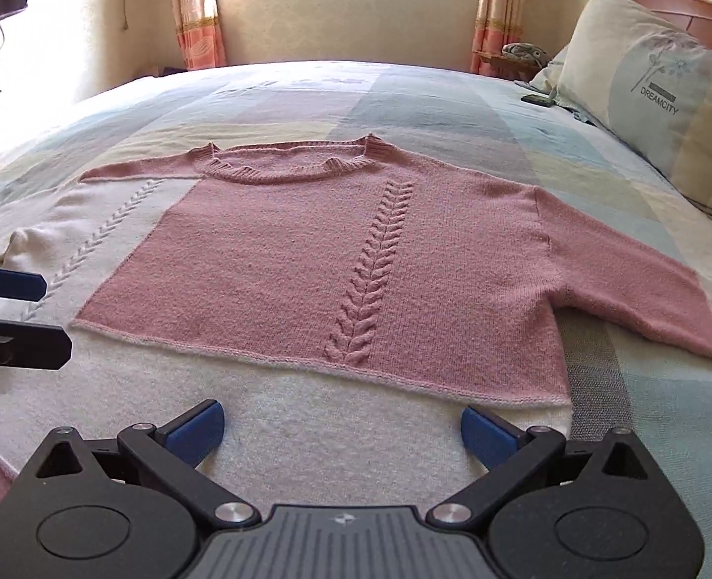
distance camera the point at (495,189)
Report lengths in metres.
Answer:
0.308
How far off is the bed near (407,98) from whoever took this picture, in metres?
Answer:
0.600
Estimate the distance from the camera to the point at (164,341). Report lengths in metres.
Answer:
0.173
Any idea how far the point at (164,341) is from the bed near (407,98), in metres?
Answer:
0.596
